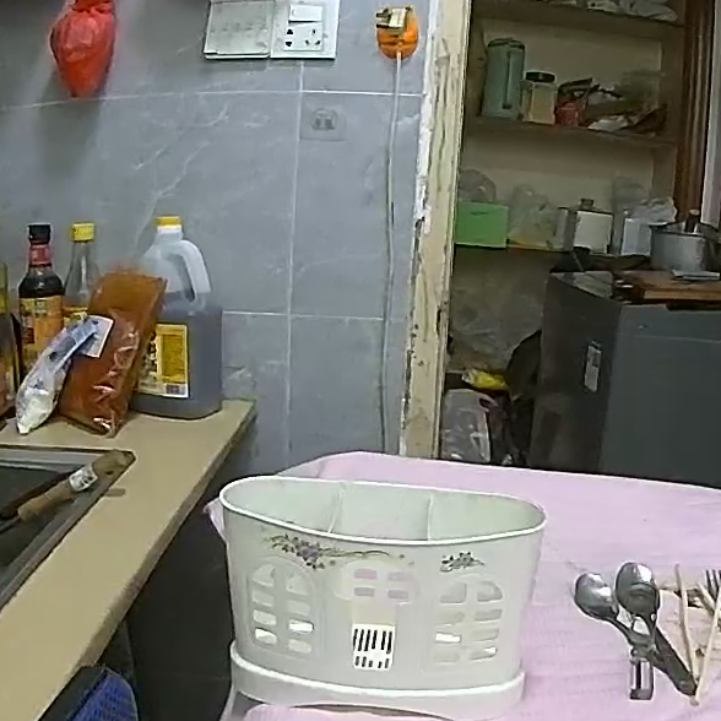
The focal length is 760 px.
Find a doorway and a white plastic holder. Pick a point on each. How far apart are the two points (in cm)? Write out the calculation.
Doorway: at (689, 126), depth ≈ 200.3 cm
White plastic holder: at (390, 596), depth ≈ 40.7 cm
Difference across the image ≈ 131.6 cm
Depth difference = 200.3 − 40.7 = 159.6 cm
Total distance = √(difference across the image² + depth difference²) = √(131.6² + 159.6²) = 206.9 cm
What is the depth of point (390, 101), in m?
0.879
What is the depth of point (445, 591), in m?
0.408
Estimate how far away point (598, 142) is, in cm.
215.9
